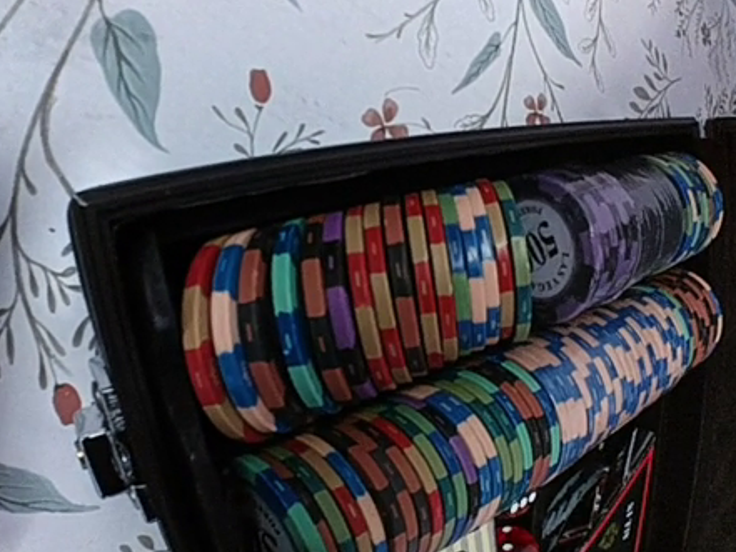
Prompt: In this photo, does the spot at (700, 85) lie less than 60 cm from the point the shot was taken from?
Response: yes

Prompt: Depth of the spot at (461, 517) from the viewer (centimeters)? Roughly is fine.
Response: 11 cm

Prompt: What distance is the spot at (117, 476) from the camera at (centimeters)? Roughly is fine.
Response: 9 cm

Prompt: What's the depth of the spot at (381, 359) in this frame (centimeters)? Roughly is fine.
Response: 11 cm

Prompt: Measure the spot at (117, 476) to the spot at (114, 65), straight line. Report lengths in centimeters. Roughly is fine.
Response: 8 cm

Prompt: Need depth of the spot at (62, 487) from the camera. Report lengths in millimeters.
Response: 108 mm

